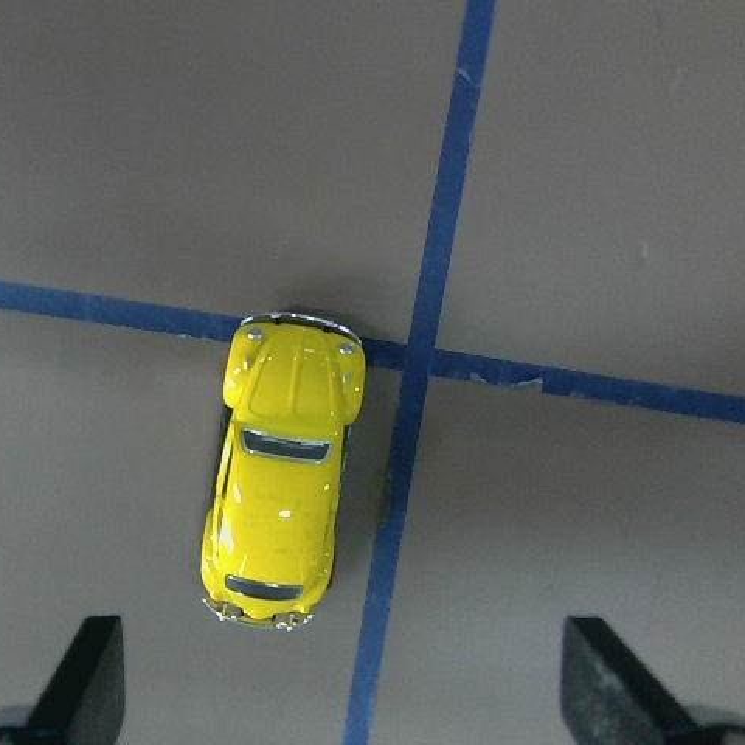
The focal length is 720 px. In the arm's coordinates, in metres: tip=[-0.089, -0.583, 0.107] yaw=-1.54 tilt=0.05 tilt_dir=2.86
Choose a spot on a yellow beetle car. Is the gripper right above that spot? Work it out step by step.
Yellow beetle car: pixel (294, 387)
Where the gripper would land: (323, 515)
Error right in the image ~ -0.010 m
Error up in the image ~ 0.042 m
Image right, in the arm's axes = (cos(yaw), sin(yaw)) = (cos(-1.54), sin(-1.54)) = (0.031, -1.000)
Image up, in the arm's axes = (-sin(yaw), cos(yaw)) = (1.000, 0.031)
Move = error right * image right + error up * image up = -0.010 * (0.031, -1.000) + 0.042 * (1.000, 0.031) = (0.042, 0.011) m
Goal = tip + move = (-0.089, -0.583) + (0.042, 0.011) = (-0.047, -0.572) m
Distance to move = sqrt(0.042**2 + 0.011**2) = 0.043 m
Lined up (within 0.02 m)? 0.043 >= 0.02, so no
